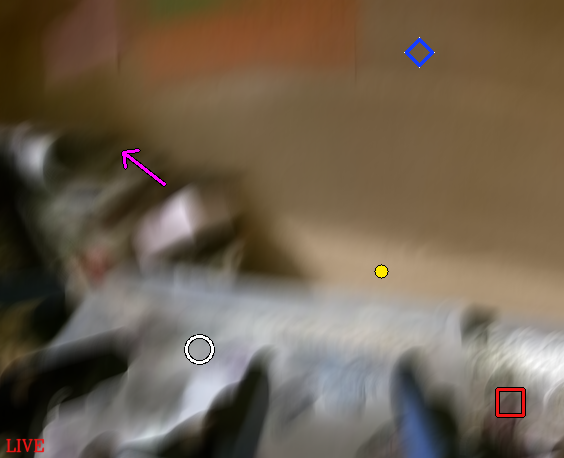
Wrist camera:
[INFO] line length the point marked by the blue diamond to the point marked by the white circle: 29.4 centimeters
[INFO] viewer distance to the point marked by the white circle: 27.0 centimeters
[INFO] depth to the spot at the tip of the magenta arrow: 34.5 centimeters
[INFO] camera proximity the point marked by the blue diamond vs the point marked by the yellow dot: the point marked by the blue diamond
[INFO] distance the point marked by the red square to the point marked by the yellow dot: 17.4 centimeters
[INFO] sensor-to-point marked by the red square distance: 18.5 centimeters
